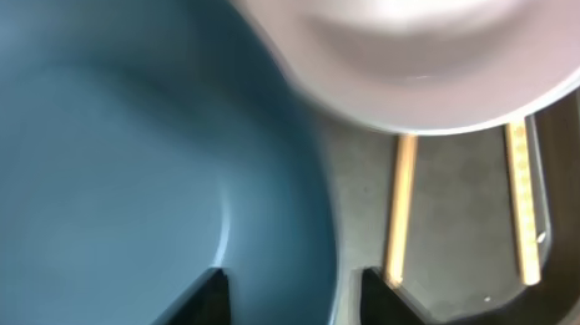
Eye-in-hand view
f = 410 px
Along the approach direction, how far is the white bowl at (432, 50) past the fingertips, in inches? 3.5 inches
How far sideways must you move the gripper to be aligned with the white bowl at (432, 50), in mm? Right 57 millimeters
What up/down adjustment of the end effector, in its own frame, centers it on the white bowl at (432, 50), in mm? Up 36 millimeters
